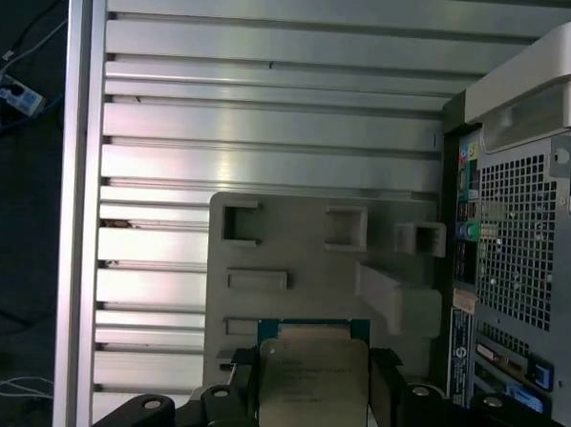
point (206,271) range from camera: 36.0 centimetres
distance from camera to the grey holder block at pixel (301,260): 35.6 centimetres
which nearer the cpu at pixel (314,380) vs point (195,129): the cpu at pixel (314,380)
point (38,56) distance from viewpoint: 115.0 centimetres
